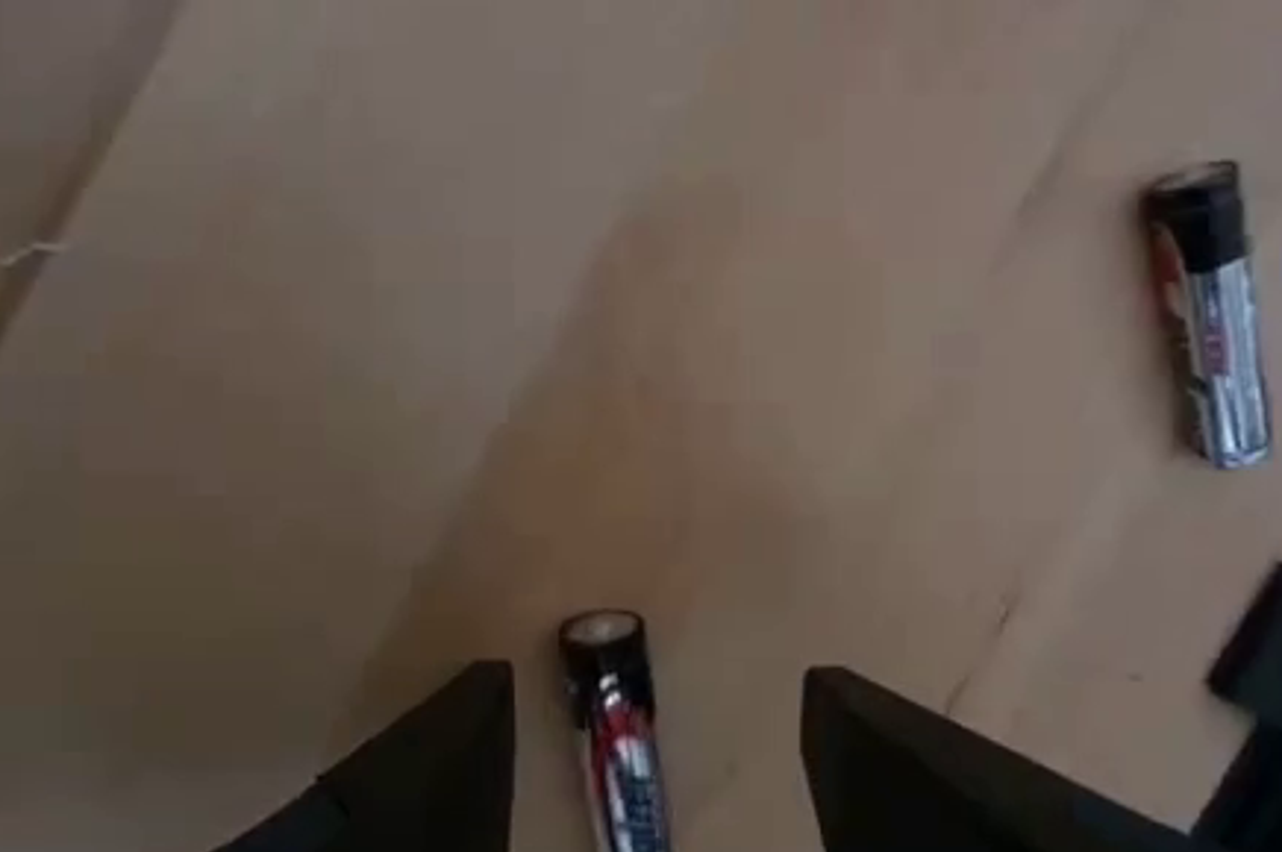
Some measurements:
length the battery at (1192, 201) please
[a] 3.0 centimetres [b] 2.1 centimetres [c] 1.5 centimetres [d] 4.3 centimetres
d
